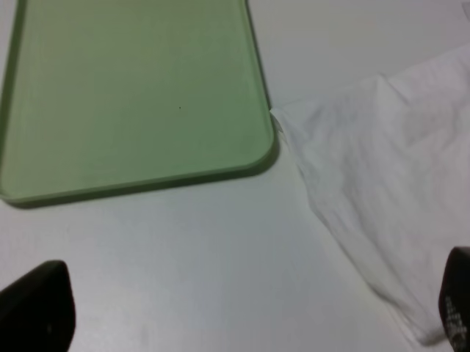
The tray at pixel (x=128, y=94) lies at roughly 17.6in from the camera.
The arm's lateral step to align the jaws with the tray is 4.4in to the left.
